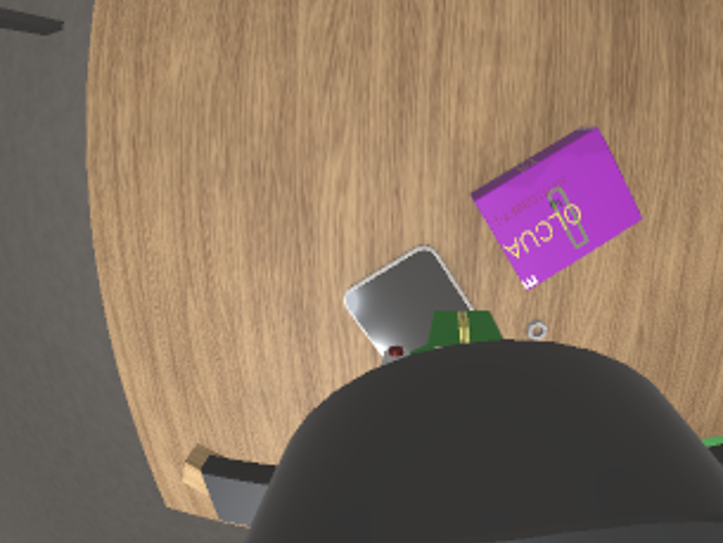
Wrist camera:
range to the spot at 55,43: 123.5 centimeters
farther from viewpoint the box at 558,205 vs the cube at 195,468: the cube
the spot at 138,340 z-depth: 35.1 centimeters
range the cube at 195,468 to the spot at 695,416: 45.0 centimeters
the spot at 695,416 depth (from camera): 29.5 centimeters
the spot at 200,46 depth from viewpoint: 27.0 centimeters
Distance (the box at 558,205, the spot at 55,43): 183.6 centimeters
